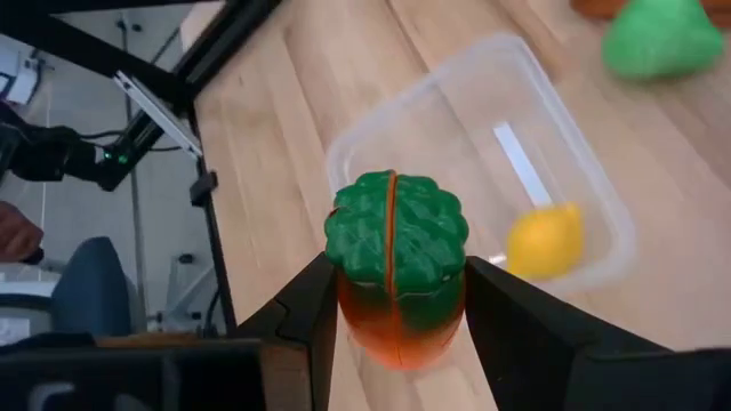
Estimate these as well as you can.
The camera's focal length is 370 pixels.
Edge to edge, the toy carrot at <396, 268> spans 3.2 centimeters.
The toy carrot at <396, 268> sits 8.6 centimeters from the camera.
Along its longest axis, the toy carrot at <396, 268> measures 5.2 centimeters.
